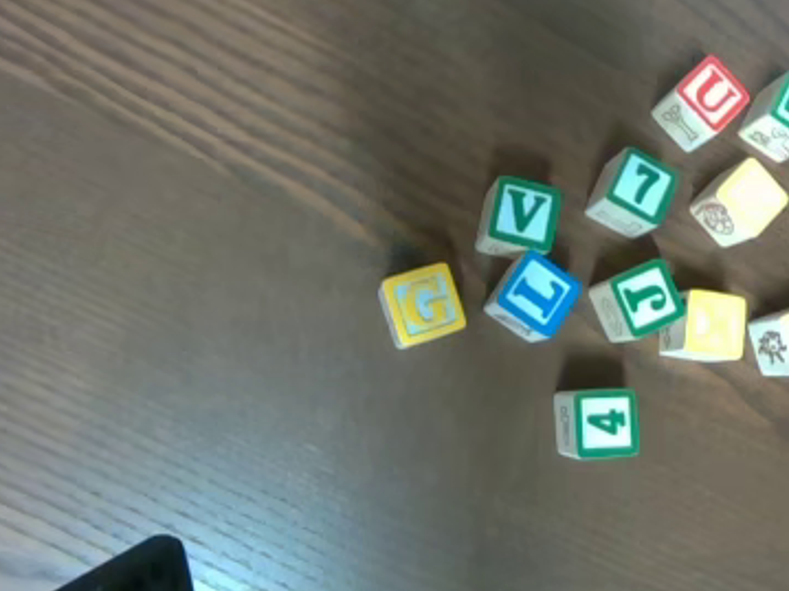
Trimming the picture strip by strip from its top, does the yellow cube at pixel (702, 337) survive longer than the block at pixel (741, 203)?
yes
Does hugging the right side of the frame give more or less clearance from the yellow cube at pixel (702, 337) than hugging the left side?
less
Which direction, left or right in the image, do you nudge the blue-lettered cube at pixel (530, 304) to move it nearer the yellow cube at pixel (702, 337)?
right
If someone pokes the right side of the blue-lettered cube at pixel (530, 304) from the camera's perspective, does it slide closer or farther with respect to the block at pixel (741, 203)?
farther
